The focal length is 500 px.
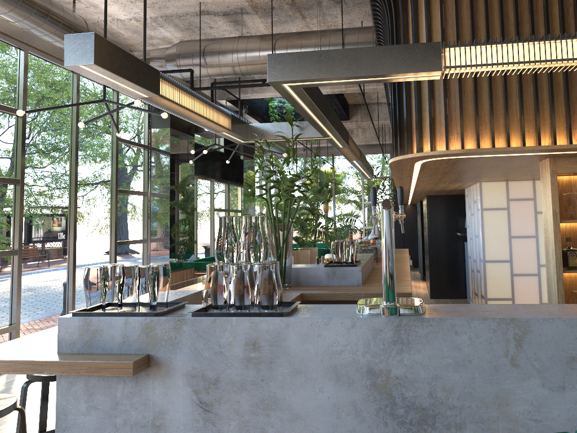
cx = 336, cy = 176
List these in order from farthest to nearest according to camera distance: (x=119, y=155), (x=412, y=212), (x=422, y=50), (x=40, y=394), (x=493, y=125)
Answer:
(x=412, y=212) → (x=119, y=155) → (x=40, y=394) → (x=493, y=125) → (x=422, y=50)

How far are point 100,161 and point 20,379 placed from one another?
10.6ft

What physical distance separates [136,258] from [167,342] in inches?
270

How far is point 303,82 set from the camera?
2.61 m

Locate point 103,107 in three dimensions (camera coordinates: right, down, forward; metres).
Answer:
(-3.54, -1.05, 7.61)

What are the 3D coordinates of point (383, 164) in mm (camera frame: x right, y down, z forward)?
(1557, -381, 16500)

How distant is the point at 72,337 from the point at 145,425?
1.61 ft

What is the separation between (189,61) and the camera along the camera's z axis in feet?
21.4

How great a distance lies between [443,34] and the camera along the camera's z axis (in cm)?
357

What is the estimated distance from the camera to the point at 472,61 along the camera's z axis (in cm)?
248

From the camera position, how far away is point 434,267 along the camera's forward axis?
32.2ft

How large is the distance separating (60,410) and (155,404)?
0.43 meters

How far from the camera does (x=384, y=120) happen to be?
12.3 m

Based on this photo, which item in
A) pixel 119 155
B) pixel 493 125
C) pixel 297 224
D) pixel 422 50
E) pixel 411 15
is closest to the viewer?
pixel 422 50

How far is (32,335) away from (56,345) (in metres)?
0.34

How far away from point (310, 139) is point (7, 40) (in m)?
3.94

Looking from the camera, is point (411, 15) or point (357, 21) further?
point (357, 21)

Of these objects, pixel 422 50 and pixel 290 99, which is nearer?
pixel 422 50

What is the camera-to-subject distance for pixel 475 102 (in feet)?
11.4

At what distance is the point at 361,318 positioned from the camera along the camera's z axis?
199 centimetres

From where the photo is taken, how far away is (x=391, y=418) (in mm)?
1943

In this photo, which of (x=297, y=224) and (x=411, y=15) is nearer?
(x=411, y=15)

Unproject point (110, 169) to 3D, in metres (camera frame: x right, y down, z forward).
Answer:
(-3.49, -0.11, 7.72)
